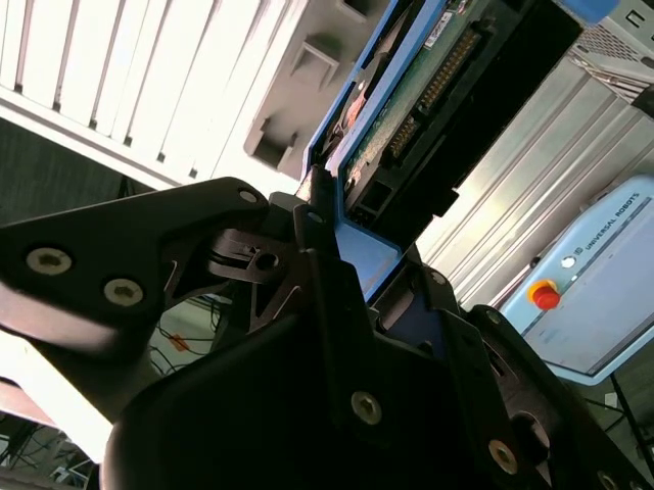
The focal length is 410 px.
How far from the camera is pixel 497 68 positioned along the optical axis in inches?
4.34

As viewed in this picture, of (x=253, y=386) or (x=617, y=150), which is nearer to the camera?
(x=253, y=386)

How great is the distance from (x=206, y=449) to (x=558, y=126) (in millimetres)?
492

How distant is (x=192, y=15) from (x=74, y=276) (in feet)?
1.319

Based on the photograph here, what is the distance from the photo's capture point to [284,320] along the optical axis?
0.085 meters

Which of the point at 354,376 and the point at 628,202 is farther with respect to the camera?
the point at 628,202

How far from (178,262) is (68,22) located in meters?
0.432

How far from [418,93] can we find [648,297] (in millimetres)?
585

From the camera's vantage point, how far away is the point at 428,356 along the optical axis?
9.4 cm

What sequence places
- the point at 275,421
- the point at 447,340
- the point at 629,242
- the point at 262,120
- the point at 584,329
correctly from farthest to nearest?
the point at 584,329, the point at 629,242, the point at 262,120, the point at 447,340, the point at 275,421

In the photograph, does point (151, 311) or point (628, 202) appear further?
point (628, 202)

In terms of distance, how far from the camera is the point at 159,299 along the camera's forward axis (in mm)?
72

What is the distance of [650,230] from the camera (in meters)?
0.470

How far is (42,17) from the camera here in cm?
39.2

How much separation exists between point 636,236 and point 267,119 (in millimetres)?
449

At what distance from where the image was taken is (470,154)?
0.121 meters

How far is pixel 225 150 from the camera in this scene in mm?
462

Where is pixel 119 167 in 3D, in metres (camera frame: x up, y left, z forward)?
(0.088, 0.243, 0.473)

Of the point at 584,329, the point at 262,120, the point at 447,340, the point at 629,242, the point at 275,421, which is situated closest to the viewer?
the point at 275,421

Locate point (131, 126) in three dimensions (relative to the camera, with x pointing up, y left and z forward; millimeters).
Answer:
(131, 218, 450)

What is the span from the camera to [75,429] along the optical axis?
6.8 centimetres

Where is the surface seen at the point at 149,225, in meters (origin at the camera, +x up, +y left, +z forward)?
(0.004, 0.037, 0.086)

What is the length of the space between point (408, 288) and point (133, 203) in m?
0.085
